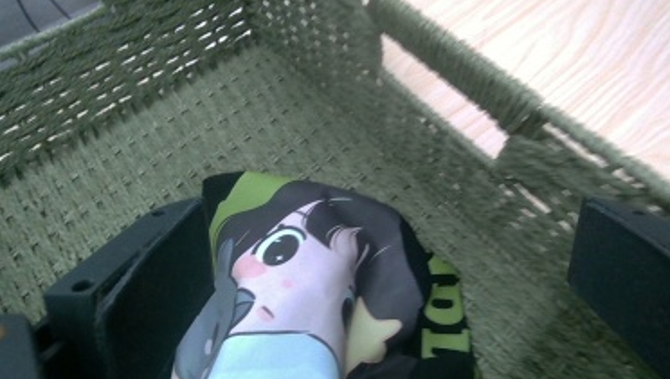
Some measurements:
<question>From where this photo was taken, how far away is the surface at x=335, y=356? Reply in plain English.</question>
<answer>Around 13.6 centimetres.</answer>
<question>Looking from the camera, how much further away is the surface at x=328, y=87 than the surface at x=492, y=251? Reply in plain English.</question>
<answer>4.5 centimetres, approximately.</answer>
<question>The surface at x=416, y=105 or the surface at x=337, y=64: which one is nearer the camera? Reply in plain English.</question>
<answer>Looks like the surface at x=416, y=105.</answer>
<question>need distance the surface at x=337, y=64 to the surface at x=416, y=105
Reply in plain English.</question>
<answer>Close to 6.8 centimetres.</answer>
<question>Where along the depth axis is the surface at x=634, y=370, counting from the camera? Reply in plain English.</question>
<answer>The surface at x=634, y=370 sits about 19.6 centimetres away.</answer>
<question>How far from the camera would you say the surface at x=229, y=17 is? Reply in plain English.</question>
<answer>29.4 centimetres.</answer>
